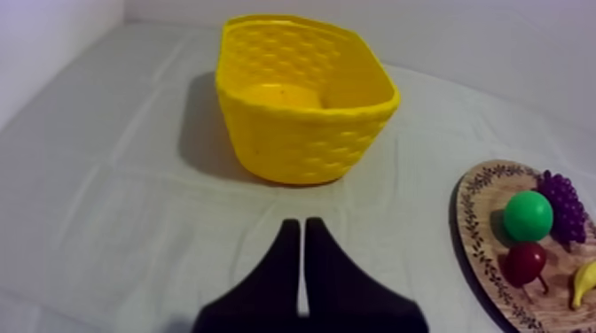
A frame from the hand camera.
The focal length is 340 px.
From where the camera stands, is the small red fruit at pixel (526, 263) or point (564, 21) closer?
the small red fruit at pixel (526, 263)
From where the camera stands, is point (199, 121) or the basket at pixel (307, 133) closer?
the basket at pixel (307, 133)
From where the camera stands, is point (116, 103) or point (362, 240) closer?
point (362, 240)
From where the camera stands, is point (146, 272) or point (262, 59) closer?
point (146, 272)
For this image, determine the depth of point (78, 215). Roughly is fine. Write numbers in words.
thirty centimetres
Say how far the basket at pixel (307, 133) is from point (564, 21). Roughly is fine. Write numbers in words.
seventy-four centimetres
